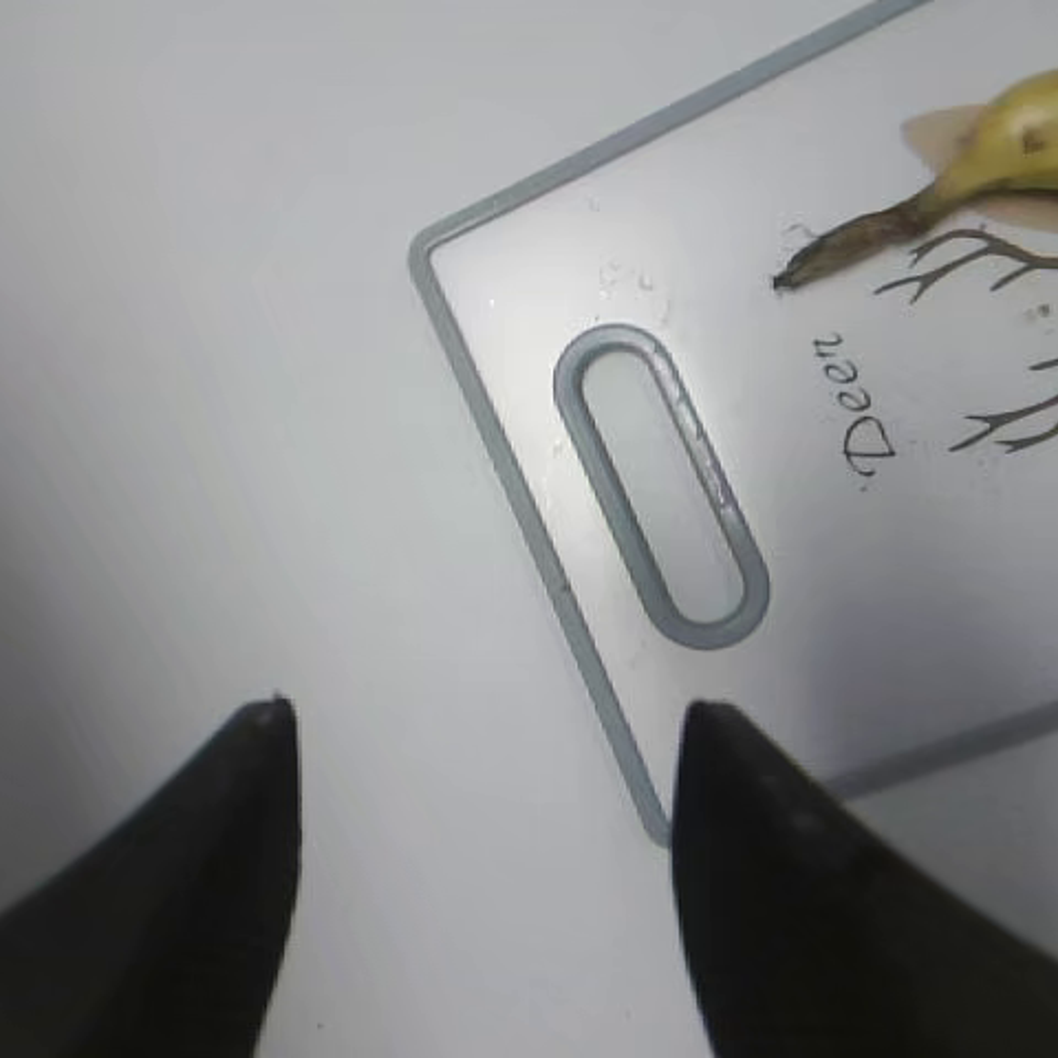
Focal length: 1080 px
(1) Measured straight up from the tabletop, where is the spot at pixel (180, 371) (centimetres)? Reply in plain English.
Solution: Measured up from the tabletop, the spot at pixel (180, 371) is at 0.0 centimeters.
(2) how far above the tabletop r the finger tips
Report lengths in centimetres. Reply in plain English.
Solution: The fingertips are 24.4 centimeters off the tabletop.
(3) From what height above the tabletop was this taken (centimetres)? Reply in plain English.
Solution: The lens's height over the tabletop is 36.1 centimeters.
